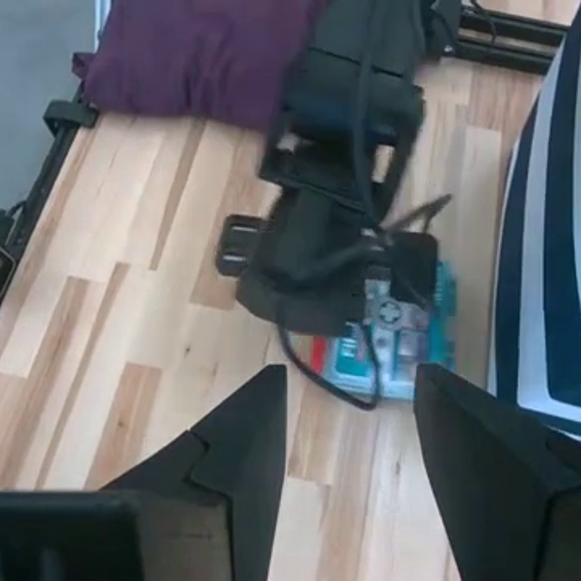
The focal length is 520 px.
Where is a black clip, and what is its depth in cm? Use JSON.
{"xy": [68, 113], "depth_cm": 61.5}
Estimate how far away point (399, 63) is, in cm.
27.7
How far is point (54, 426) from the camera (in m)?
0.48
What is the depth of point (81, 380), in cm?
50.0
